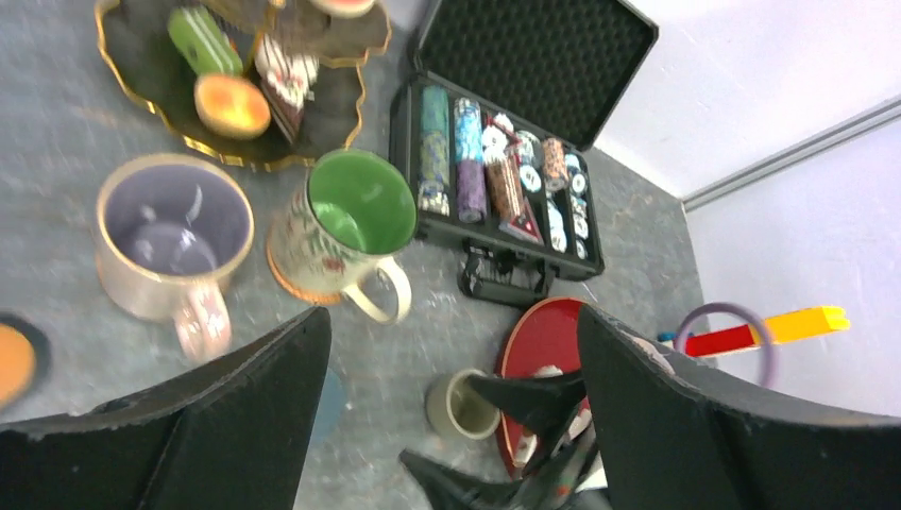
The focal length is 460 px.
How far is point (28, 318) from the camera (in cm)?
32.3
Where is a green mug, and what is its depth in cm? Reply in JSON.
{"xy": [345, 223], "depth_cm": 47.8}
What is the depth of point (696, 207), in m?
1.05
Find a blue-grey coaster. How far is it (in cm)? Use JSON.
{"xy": [333, 401], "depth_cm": 42.7}
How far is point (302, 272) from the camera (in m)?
0.41
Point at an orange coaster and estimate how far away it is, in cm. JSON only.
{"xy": [17, 351], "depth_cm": 31.4}
